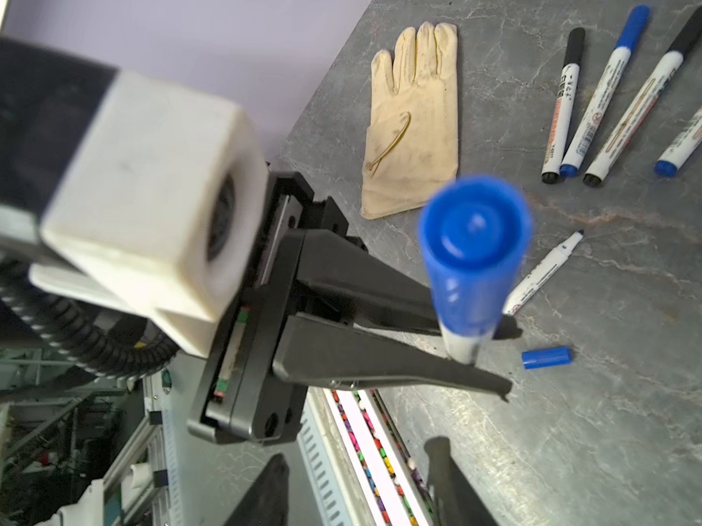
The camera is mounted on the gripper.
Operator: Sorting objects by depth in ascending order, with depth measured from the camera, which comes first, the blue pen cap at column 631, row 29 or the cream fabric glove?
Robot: the blue pen cap
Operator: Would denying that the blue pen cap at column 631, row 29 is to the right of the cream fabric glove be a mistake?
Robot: yes
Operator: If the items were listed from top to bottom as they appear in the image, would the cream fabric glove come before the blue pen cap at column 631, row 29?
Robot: no
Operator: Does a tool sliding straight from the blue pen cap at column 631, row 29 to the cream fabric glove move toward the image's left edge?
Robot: yes
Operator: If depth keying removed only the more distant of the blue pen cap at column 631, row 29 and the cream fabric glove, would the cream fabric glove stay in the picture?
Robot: no
